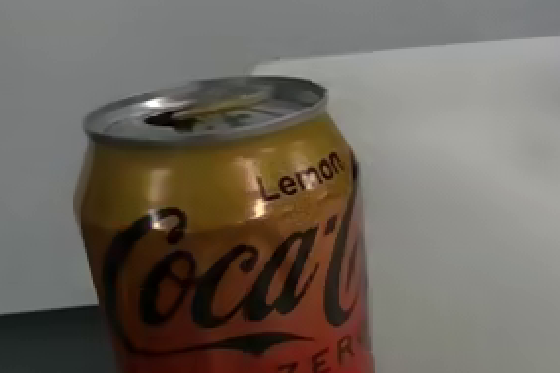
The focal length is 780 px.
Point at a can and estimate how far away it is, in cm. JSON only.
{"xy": [227, 263], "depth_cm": 15.3}
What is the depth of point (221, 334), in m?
0.16
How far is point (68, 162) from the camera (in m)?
1.84
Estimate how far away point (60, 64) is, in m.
1.71
